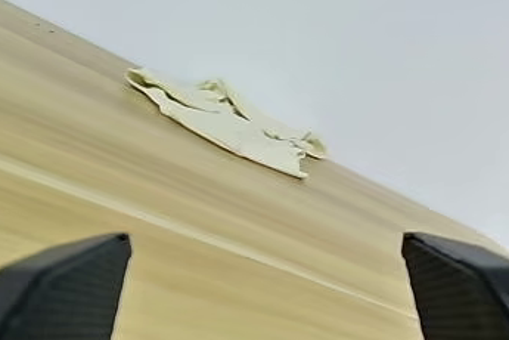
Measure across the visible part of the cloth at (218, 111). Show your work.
Real size ≈ 23.7 cm
Endpoints: (139, 68), (302, 158)
Apparent size = √((302 − 139)² + (158 − 68)²) = 186 px
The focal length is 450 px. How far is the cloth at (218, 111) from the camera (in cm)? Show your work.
Depth = focal length × real size ÷ apparent size = 450 × 23.7 ÷ 186 = 57.3 cm
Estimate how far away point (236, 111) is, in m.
0.589
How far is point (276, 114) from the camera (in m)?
0.628
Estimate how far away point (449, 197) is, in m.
0.733
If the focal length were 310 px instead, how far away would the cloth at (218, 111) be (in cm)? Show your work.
Depth = focal length × real size ÷ apparent size = 310 × 23.7 ÷ 186 = 39.5 cm
